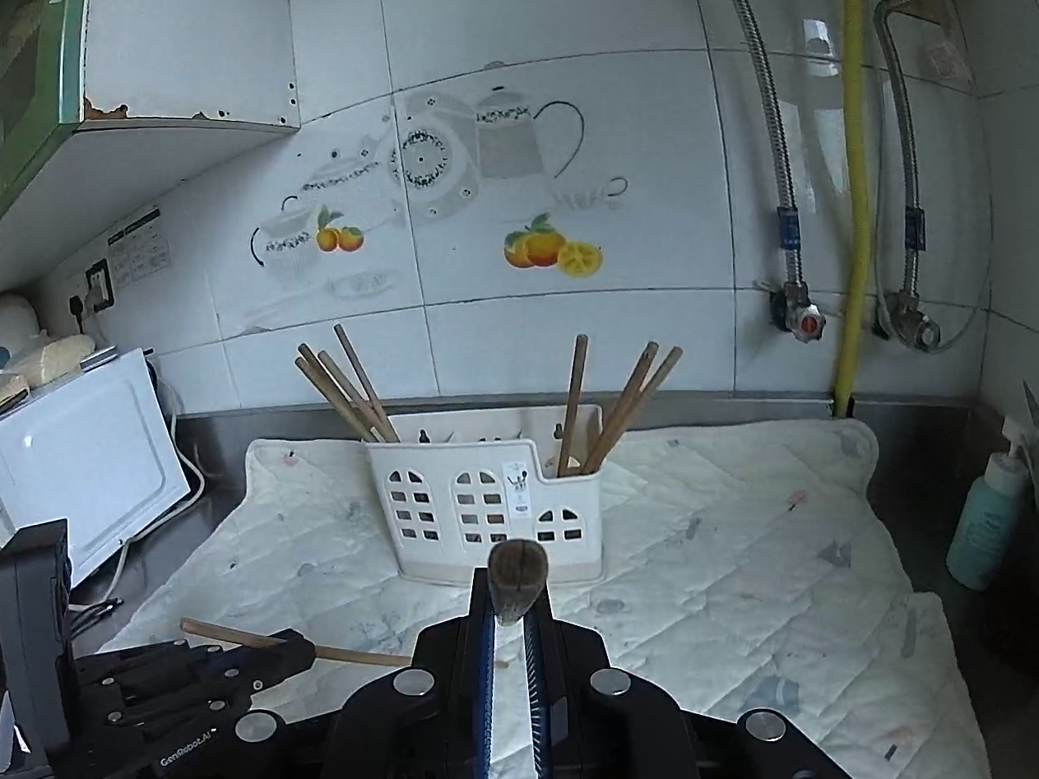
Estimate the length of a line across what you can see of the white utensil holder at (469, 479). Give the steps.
Real size: about 18.6 cm
Opposite edges: (382, 502), (599, 493)
Size in pixels = sqrt((599 - 382)^2 + (502 - 493)^2) = 217 px
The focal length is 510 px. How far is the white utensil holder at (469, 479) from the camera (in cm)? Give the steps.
Depth = focal length * real size / size in pixels = 510 * 18.6 / 217 = 43.7 cm
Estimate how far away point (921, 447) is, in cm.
42.0
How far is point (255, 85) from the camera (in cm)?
38.5
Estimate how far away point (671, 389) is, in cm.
51.2
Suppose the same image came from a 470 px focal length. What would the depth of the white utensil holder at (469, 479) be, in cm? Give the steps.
Depth = focal length * real size / size in pixels = 470 * 18.6 / 217 = 40.3 cm
